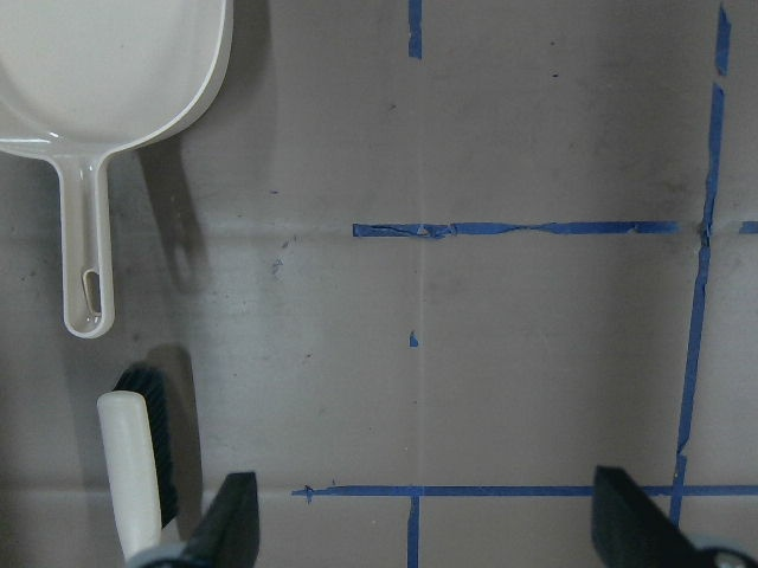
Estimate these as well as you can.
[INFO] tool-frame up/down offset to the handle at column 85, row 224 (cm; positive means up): 7.9
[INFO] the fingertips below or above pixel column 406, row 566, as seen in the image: above
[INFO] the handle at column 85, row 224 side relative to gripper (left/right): left
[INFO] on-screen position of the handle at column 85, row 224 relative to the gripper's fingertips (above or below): above
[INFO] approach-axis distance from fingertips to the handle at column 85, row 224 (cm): 22.9
